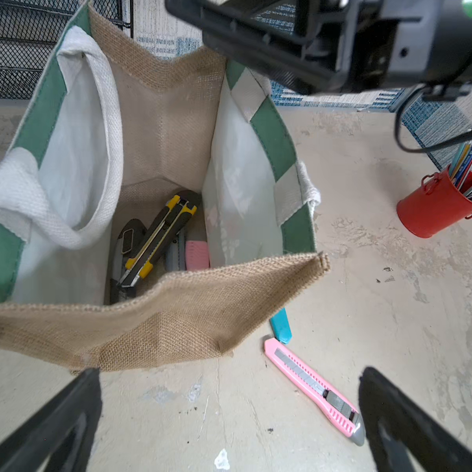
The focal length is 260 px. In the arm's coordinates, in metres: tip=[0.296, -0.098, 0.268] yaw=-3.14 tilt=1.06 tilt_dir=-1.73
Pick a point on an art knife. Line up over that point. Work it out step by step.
Art knife: pixel (158, 237)
Going straight down, the gripper lands at: (172, 399)
Gap right in the picture ≈ -0.042 m
Gap up in the picture ≈ 0.176 m
Picture right, in the arm's axes = (cos(yaw), sin(yaw)) = (cos(-3.14), sin(-3.14)) = (-1.000, -0.002)
Picture up, in the arm's axes = (-sin(yaw), cos(yaw)) = (0.002, -1.000)
Move = gap right * picture right + gap up * picture up = -0.042 * (-1.000, -0.002) + 0.176 * (0.002, -1.000) = (0.042, -0.176) m
New position = tip + move = (0.296, -0.098) + (0.042, -0.176) = (0.338, -0.274) m
Distance to move = sqrt(0.042^2 + (-0.176)^2) = 0.181 m
Lined up before moving (within 0.02 m)? 0.181 >= 0.02, so no
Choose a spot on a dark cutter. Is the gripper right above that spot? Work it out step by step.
Dark cutter: pixel (128, 241)
Going straight down, the gripper lands at: (172, 399)
Gap right in the picture ≈ -0.081 m
Gap up in the picture ≈ 0.171 m
Picture right, in the arm's axes = (cos(yaw), sin(yaw)) = (cos(-3.14), sin(-3.14)) = (-1.000, -0.002)
Picture up, in the arm's axes = (-sin(yaw), cos(yaw)) = (0.002, -1.000)
Move = gap right * picture right + gap up * picture up = -0.081 * (-1.000, -0.002) + 0.171 * (0.002, -1.000) = (0.081, -0.171) m
New position = tip + move = (0.296, -0.098) + (0.081, -0.171) = (0.377, -0.269) m
Distance to move = sqrt(0.081^2 + (-0.171)^2) = 0.189 m
Lined up (within 0.02 m)? 0.189 >= 0.02, so no
